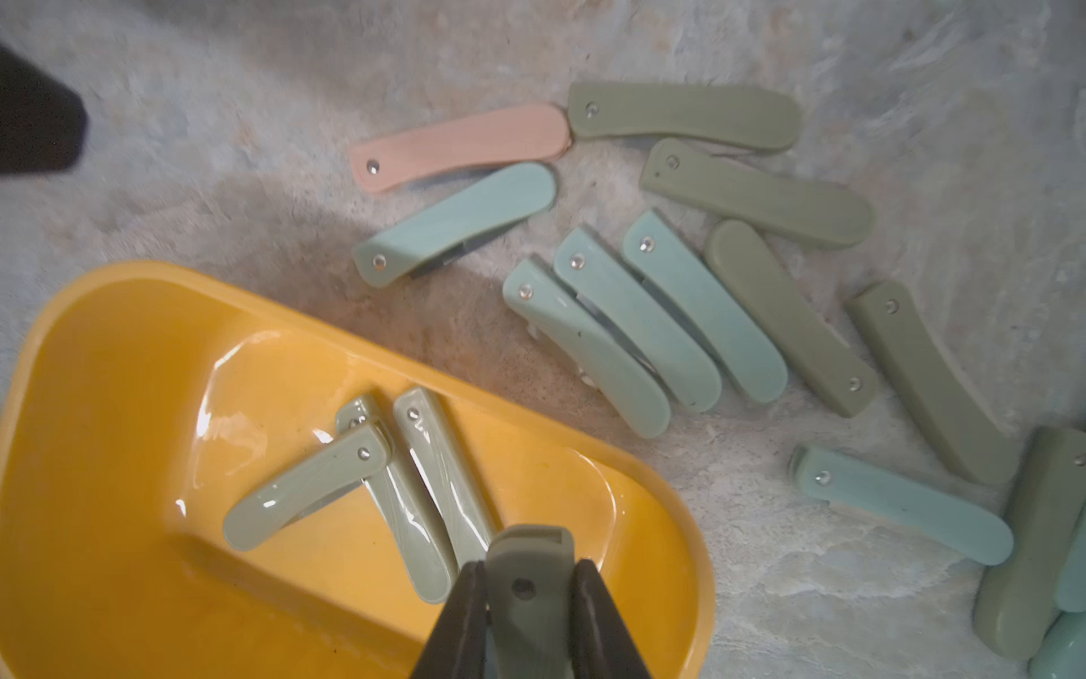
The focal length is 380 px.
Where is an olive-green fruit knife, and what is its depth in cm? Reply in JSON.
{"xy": [530, 558], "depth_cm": 8.1}
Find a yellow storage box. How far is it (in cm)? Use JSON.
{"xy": [117, 471], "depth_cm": 16.5}
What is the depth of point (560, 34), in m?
0.176
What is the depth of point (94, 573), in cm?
16.3
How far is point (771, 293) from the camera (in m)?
0.169
